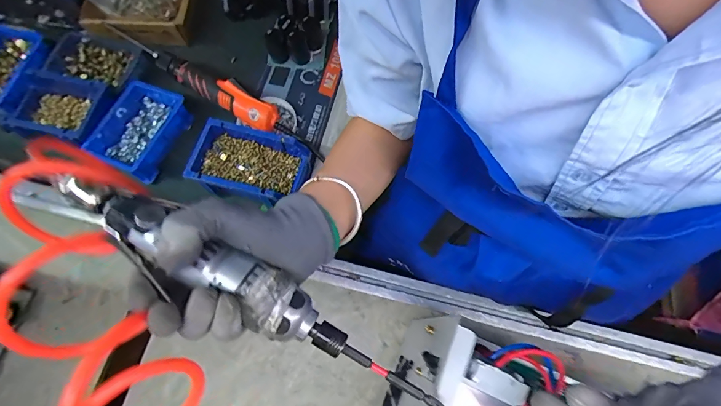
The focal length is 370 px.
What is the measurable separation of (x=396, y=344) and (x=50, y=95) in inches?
28.30

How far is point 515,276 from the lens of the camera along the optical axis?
0.415 m

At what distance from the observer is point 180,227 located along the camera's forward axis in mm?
228

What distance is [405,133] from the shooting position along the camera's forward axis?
379 mm

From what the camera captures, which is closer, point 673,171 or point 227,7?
point 673,171

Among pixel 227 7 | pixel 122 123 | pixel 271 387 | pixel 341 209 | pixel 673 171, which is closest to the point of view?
pixel 673 171

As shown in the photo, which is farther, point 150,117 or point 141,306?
point 150,117

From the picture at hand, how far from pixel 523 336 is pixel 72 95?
2.722ft

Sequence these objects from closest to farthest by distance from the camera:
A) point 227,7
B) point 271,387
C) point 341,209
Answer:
point 341,209 < point 271,387 < point 227,7

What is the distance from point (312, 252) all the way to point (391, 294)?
31.6 cm

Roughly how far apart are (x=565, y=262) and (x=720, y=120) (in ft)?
0.605

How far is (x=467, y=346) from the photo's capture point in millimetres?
280

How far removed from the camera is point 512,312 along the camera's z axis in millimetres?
562

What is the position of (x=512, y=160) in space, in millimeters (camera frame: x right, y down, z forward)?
(114, -32, 272)

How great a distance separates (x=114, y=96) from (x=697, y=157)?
0.711 m

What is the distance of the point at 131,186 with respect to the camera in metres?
0.575

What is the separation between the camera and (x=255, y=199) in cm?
55.4

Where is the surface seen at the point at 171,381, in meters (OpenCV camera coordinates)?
(-0.261, 0.245, 0.504)

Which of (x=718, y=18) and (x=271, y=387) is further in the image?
(x=271, y=387)

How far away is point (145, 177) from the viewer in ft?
1.881

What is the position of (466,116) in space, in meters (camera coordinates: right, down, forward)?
(0.074, -0.060, 0.255)

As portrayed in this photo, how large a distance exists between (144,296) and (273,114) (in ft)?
1.337

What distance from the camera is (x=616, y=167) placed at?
222 mm
